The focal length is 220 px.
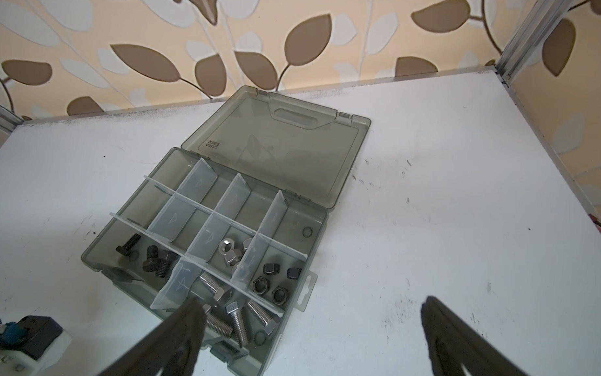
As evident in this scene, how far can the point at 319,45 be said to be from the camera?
0.44 m

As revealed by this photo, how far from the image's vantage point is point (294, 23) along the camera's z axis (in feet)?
1.34

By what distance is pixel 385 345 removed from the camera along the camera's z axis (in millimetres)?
265

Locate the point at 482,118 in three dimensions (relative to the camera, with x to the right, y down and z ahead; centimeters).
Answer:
(34.1, -12.2, 38.8)

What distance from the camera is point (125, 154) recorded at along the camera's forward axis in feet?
1.56

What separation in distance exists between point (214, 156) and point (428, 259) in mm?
382

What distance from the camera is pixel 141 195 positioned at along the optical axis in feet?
1.22

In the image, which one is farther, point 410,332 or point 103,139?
point 103,139

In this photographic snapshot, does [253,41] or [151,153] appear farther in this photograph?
[151,153]

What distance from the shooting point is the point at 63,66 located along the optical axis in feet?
1.57

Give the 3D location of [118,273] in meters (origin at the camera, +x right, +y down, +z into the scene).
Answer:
(-0.248, 0.109, 0.319)

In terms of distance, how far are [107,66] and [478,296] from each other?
0.76m

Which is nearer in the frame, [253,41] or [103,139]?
[253,41]

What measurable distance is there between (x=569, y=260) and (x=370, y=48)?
0.45 metres

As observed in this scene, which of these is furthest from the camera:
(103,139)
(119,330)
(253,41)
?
(103,139)

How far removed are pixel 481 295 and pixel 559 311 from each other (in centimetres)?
8.5

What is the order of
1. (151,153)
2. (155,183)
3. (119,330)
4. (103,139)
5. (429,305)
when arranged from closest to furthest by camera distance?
(429,305), (119,330), (155,183), (151,153), (103,139)

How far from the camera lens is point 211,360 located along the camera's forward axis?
289 millimetres

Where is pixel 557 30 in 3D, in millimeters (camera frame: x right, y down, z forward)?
(473, -273, 369)

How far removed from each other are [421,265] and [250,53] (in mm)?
477

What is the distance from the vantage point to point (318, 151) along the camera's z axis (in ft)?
1.32

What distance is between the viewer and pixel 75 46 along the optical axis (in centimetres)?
44.4

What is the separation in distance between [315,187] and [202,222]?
195mm
